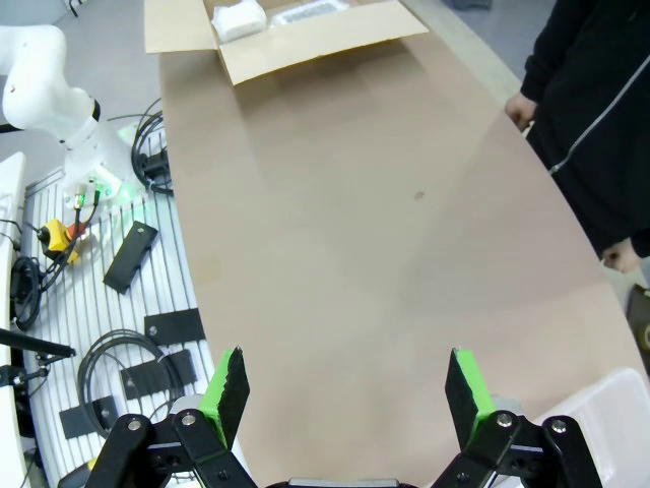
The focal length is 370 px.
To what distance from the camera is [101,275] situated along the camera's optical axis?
2.231 ft

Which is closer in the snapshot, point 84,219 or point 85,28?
point 84,219

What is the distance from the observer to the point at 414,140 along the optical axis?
1.879 ft

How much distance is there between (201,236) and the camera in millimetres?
534

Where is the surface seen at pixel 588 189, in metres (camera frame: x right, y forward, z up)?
(0.471, 0.534, 0.112)

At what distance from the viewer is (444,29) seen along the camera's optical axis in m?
1.86

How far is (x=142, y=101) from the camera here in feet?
6.21

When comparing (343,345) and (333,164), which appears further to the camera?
(333,164)

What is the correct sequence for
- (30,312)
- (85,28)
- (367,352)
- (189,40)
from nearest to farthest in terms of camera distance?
(367,352) → (189,40) → (30,312) → (85,28)

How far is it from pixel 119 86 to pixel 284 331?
2.32 metres

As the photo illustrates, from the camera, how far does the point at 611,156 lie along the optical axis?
45.7cm

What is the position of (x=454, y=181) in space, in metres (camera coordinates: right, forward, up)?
(0.201, 0.540, 0.110)

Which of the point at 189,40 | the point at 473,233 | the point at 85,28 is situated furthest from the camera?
the point at 85,28

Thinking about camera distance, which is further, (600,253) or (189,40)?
(600,253)

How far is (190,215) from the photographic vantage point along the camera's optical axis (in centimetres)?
55.0

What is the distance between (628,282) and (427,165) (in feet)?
5.04

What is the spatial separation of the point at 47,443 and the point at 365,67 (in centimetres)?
101.3

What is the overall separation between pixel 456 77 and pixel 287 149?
1.183ft

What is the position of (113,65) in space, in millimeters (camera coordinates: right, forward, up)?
(-1518, 2106, 1343)

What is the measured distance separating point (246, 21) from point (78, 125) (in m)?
0.37

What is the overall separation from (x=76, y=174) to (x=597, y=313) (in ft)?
3.29

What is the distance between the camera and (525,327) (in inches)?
17.76

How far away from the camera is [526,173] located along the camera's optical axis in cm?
54.1
